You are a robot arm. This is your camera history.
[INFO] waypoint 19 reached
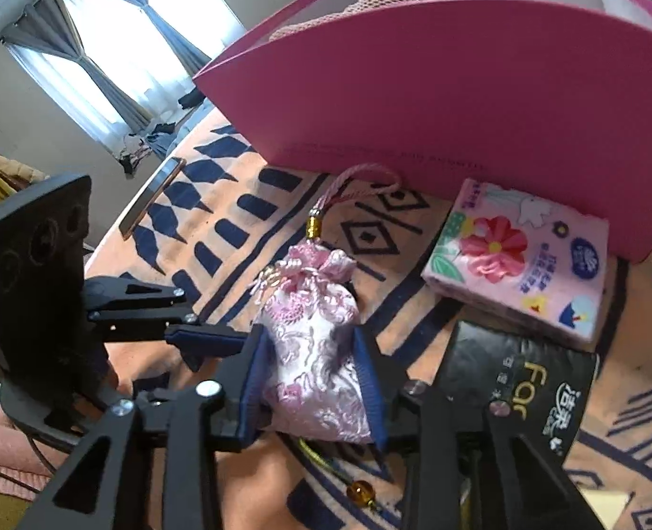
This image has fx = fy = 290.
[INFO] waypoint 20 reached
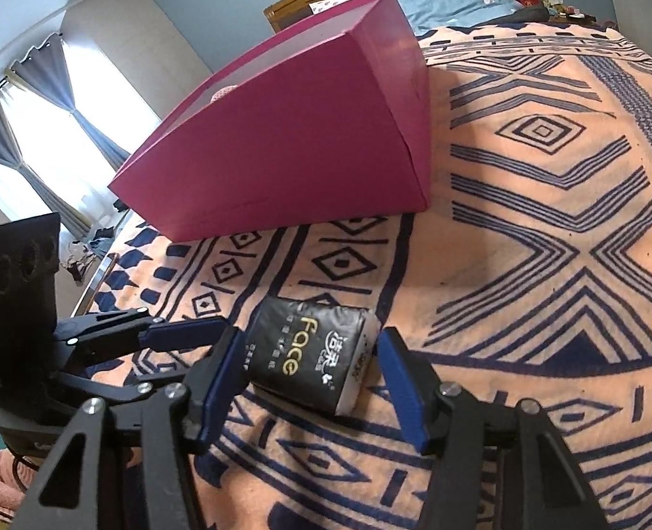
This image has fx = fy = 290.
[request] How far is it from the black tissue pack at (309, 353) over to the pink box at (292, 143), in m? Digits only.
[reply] 0.103
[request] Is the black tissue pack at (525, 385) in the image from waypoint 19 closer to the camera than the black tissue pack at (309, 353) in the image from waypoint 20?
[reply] Yes.
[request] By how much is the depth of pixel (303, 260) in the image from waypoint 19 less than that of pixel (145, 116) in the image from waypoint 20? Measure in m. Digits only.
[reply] 1.808
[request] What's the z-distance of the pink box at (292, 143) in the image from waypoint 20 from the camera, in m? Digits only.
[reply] 0.140
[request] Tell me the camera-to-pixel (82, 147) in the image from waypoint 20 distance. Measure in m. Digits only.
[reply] 1.647
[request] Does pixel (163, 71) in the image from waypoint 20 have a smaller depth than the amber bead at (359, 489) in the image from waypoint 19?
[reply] No.
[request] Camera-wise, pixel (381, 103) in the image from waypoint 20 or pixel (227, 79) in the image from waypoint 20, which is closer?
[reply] pixel (381, 103) in the image from waypoint 20
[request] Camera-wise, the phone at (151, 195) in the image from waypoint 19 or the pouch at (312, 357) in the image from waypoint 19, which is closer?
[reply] pouch
